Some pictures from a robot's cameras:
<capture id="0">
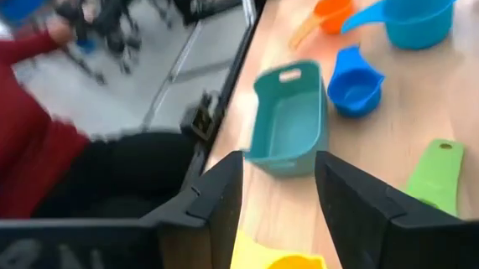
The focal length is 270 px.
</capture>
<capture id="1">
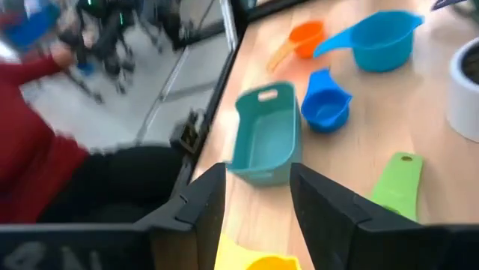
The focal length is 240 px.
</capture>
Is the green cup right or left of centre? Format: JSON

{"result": "right"}

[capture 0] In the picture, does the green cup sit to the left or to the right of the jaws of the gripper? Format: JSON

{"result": "right"}

